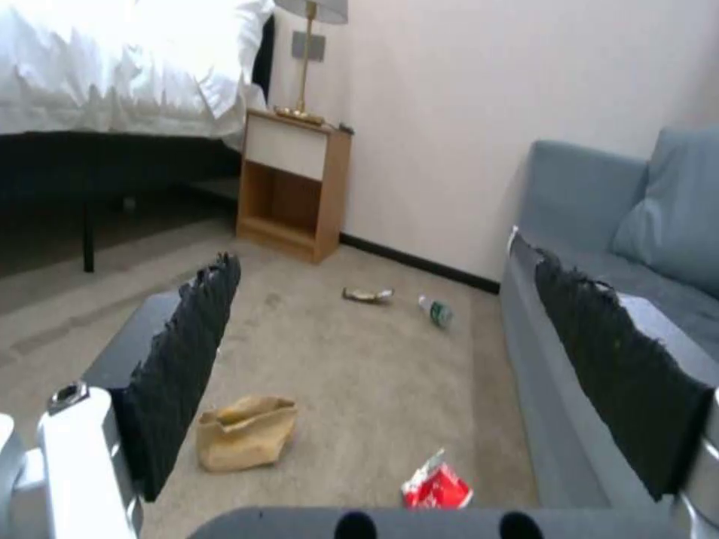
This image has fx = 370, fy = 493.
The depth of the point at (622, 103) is 1.59 m.
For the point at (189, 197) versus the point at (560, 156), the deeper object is the point at (189, 197).
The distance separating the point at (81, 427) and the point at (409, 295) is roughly 1.55 m.
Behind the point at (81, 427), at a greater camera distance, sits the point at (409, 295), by 1.53 m.
